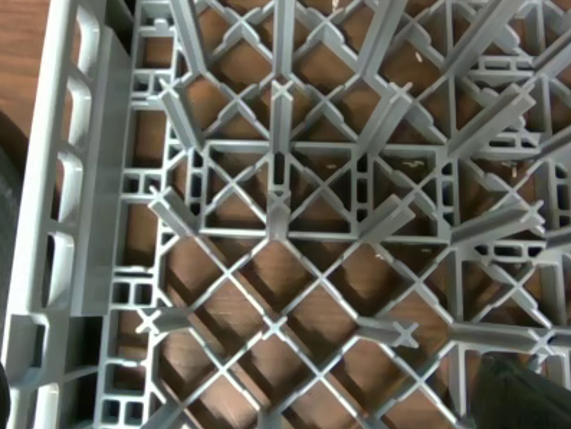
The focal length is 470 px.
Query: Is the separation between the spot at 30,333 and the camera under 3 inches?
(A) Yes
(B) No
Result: B
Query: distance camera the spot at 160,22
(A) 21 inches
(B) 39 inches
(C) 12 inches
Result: C
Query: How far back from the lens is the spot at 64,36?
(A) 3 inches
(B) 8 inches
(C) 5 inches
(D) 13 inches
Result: B
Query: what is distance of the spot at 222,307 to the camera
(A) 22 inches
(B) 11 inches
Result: B
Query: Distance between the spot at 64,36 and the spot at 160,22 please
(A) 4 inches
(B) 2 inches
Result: A
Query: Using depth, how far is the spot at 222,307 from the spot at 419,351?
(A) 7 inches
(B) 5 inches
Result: B
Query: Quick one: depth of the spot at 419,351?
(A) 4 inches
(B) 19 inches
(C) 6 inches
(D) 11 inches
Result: D
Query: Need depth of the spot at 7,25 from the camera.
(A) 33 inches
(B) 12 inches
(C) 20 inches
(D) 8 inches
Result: B
